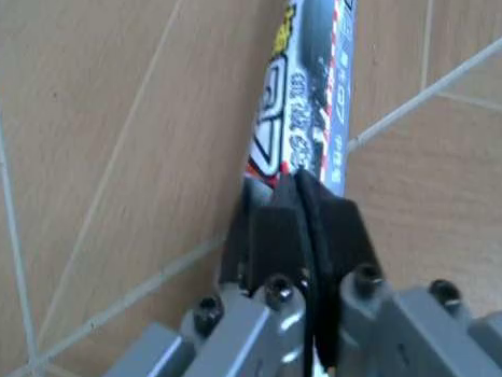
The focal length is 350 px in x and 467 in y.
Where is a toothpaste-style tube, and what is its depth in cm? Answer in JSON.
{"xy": [302, 124], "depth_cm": 14.1}
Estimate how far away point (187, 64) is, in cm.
19.3
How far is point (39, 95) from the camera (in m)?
0.192
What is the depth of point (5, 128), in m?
0.186
